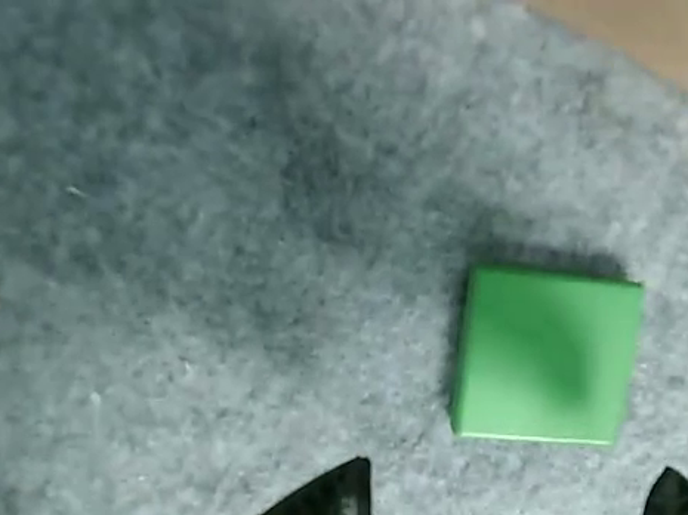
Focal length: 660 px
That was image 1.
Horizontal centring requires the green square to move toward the left.
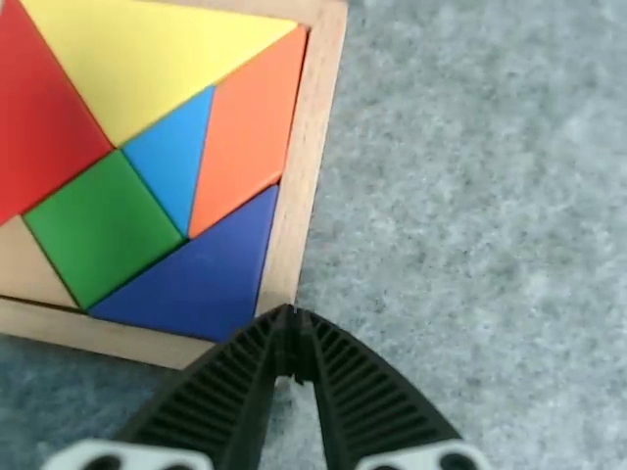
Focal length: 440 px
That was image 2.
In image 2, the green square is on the left.
